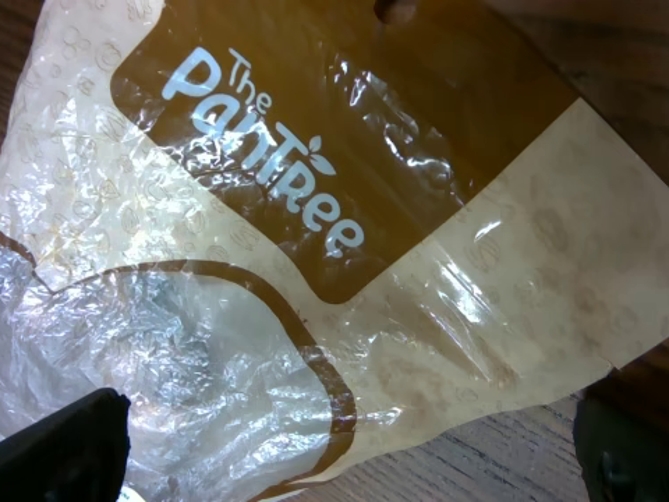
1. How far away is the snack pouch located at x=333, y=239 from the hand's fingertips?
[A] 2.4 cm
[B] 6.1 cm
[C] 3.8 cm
C
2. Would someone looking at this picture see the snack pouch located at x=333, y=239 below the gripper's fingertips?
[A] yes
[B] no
B
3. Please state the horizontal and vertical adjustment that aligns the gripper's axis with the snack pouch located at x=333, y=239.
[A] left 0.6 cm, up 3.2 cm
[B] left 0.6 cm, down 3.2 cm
A
